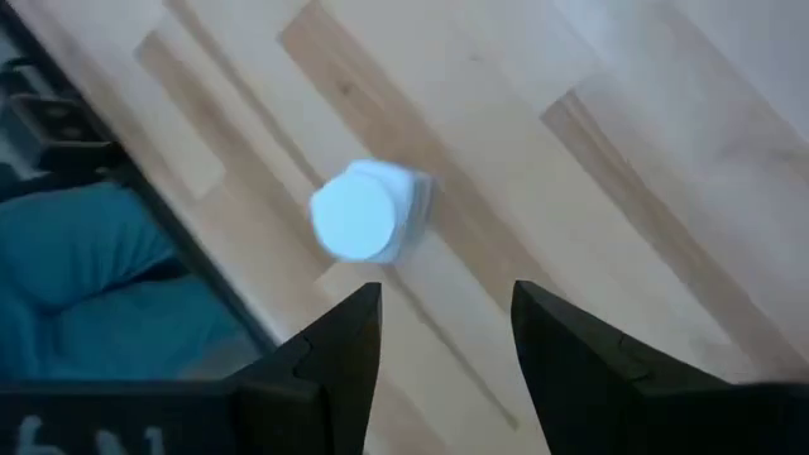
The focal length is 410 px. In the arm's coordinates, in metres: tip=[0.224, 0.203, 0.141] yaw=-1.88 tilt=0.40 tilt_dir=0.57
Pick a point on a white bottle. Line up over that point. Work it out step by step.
White bottle: at (364, 214)
Spot straight below the gripper: (499, 235)
Error right in the image ≈ -0.050 m
Error up in the image ≈ 0.018 m
Image right, in the arm's axes = (cos(yaw), sin(yaw)) = (cos(-1.88), sin(-1.88)) = (-0.304, -0.953)
Image up, in the arm's axes = (-sin(yaw), cos(yaw)) = (0.953, -0.304)
Move = error right × image right + error up × image up = -0.050 × (-0.304, -0.953) + 0.018 × (0.953, -0.304) = (0.032, 0.042) m
Target = tip + move = (0.224, 0.203) + (0.032, 0.042) = (0.256, 0.245) m
Distance to move = √(0.032² + 0.042²) = 0.053 m
Lined up before moving (within 0.02 m)? 0.053 ≥ 0.02, so no
